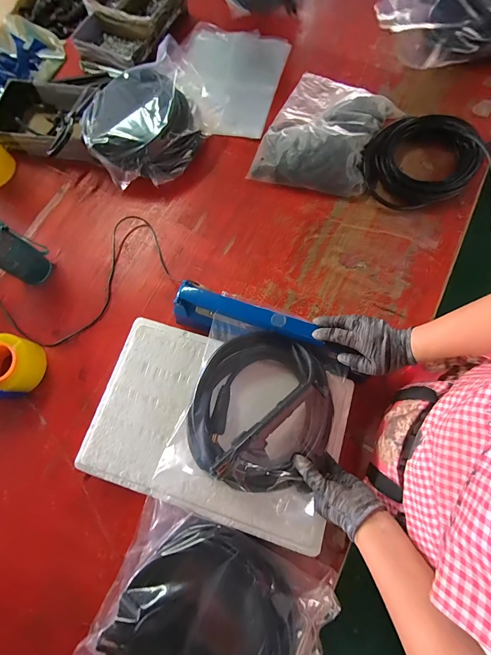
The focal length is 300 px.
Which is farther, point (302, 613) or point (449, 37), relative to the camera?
point (449, 37)

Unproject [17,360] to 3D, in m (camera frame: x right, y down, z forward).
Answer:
(-0.433, 0.063, 0.566)

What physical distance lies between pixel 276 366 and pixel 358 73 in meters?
0.813

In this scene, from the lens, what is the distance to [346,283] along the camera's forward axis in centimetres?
64.2

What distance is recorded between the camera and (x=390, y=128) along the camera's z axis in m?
0.685

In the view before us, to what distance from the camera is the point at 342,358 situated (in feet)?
1.548

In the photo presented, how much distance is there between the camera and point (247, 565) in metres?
0.430

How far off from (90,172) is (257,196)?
420 millimetres

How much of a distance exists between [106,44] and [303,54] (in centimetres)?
55.0

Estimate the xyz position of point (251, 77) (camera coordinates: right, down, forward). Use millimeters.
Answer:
(15, -660, 789)

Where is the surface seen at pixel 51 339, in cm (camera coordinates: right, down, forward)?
(-40.5, 2.6, 62.0)

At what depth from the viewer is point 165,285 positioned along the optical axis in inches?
25.36

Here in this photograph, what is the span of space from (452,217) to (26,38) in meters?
1.251

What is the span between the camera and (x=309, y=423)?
0.461 metres

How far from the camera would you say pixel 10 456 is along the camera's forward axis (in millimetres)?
555

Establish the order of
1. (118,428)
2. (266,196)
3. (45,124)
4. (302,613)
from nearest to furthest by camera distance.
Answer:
1. (302,613)
2. (118,428)
3. (266,196)
4. (45,124)

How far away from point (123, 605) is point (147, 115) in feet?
2.886

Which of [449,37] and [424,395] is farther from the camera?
[449,37]

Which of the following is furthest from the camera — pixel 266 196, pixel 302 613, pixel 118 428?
pixel 266 196

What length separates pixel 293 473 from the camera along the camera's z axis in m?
0.435

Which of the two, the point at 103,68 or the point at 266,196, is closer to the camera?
the point at 266,196

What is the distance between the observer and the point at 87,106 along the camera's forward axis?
68.9 centimetres

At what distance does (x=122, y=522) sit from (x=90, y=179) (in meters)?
0.755
